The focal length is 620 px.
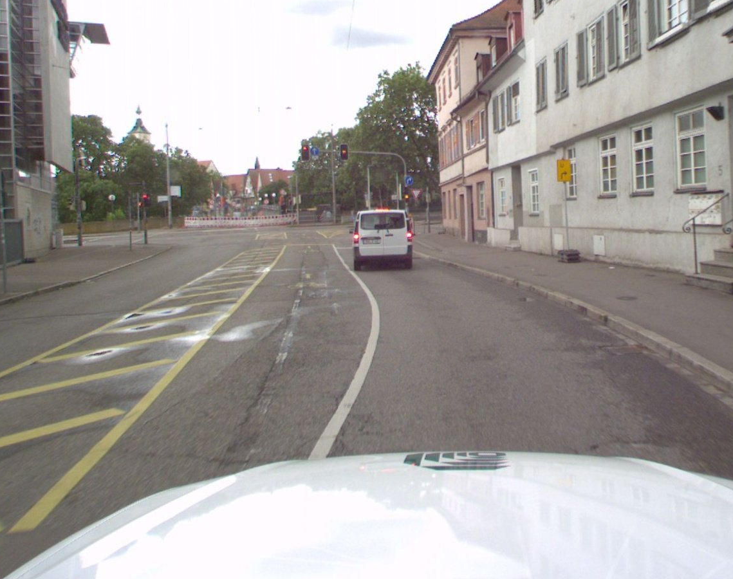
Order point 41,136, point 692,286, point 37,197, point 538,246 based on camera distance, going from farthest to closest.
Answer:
point 37,197
point 41,136
point 538,246
point 692,286

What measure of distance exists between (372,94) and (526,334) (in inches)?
2344

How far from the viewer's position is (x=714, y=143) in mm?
10884

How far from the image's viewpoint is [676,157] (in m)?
12.4

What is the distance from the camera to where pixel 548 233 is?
20.4m

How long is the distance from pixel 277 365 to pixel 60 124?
114 feet

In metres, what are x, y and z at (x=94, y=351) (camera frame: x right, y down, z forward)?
(-3.36, 0.73, 8.60)

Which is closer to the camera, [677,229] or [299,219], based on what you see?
[677,229]

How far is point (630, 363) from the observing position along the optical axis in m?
6.31

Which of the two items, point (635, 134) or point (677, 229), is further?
point (635, 134)

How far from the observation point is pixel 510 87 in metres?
23.6

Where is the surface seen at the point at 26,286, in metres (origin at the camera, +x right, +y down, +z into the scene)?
(-9.52, -0.19, 19.42)

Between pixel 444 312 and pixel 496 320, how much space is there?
1.22 m

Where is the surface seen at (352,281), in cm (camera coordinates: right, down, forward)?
(-23, -23, 1610)

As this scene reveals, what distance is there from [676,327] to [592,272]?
725 centimetres

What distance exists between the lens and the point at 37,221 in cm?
3600

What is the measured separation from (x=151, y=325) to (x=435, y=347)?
489 cm

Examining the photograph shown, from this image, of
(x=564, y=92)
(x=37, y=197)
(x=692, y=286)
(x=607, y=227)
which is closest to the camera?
(x=692, y=286)

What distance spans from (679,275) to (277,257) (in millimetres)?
18866

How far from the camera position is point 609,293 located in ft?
34.2

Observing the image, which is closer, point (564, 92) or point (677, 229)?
point (677, 229)

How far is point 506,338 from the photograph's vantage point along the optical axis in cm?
783

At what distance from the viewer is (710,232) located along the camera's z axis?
1118 centimetres
